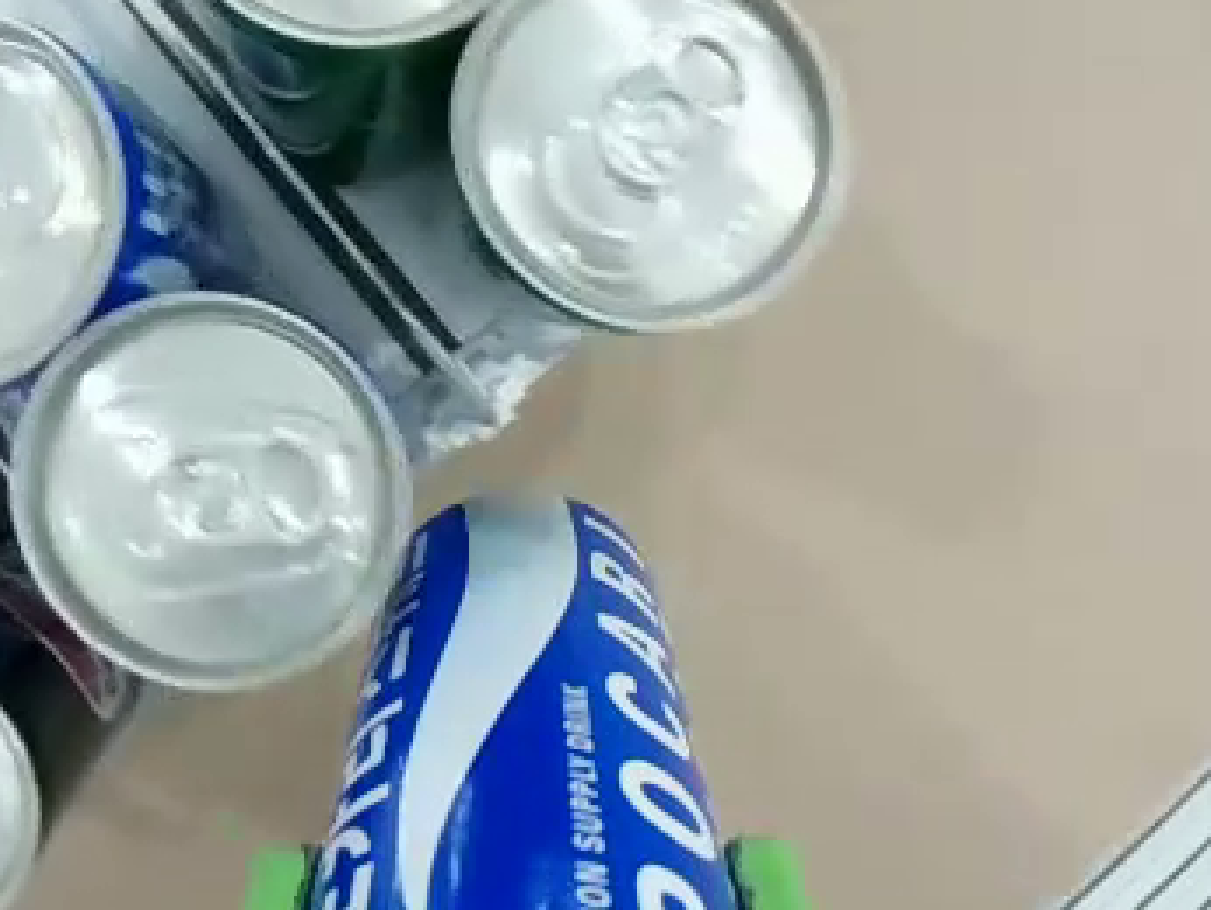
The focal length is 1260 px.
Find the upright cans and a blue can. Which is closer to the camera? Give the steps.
Upright cans: at (215, 488), depth ≈ 15.9 cm
Blue can: at (519, 824), depth ≈ 12.0 cm
Depths: 12.0 < 15.9
Answer: blue can
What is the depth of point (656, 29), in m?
0.16
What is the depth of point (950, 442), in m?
0.32
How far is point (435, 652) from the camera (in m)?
0.16
